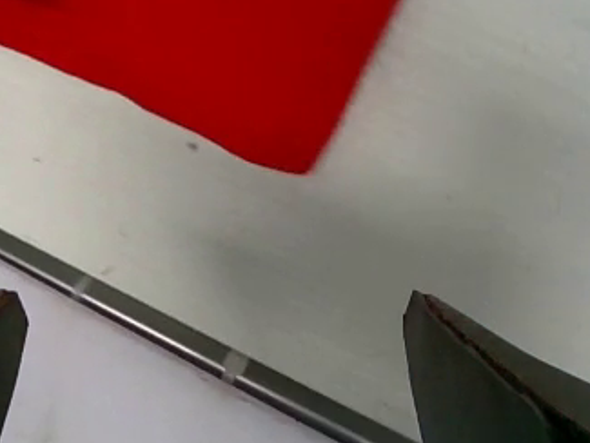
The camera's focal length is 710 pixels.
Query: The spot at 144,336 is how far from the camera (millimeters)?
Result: ~258 millimeters
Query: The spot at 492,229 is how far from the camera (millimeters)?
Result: ~205 millimeters
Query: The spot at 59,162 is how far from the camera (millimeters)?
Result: ~239 millimeters
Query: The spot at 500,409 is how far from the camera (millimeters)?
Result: ~100 millimeters
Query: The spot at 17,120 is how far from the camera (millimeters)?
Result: ~236 millimeters
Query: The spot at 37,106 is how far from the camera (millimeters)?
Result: ~231 millimeters
